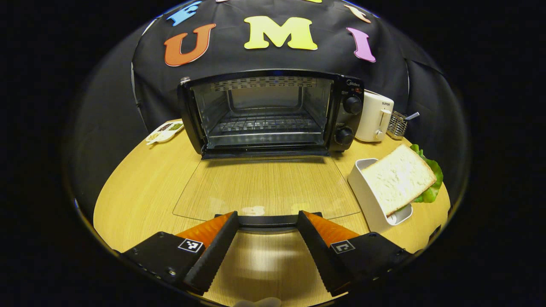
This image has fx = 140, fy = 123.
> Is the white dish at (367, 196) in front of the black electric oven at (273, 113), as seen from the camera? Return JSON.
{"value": true}
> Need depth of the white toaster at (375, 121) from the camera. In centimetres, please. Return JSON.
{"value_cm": 26.7}
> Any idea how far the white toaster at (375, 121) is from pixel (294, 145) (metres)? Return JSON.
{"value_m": 0.239}
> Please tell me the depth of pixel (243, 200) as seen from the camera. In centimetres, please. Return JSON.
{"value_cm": 20.1}
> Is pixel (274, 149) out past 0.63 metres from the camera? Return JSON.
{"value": false}
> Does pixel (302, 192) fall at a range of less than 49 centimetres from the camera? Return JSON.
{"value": true}
